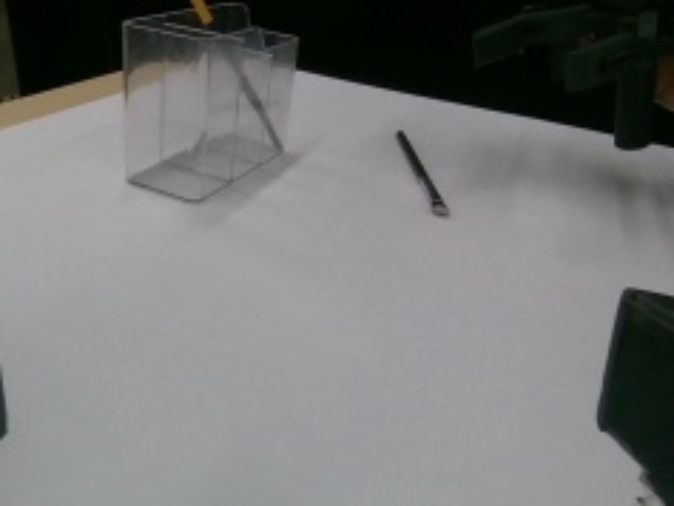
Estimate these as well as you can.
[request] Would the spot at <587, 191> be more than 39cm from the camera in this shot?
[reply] yes
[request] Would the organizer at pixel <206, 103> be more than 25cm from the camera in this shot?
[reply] yes
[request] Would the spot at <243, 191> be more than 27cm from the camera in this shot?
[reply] yes
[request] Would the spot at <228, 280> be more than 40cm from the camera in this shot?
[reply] no
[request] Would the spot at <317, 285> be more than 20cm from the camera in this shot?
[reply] yes
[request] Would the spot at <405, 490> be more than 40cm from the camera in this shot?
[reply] no
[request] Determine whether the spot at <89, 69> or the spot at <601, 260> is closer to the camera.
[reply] spot at <601, 260>
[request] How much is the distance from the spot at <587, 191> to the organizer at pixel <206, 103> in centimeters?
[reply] 30.3
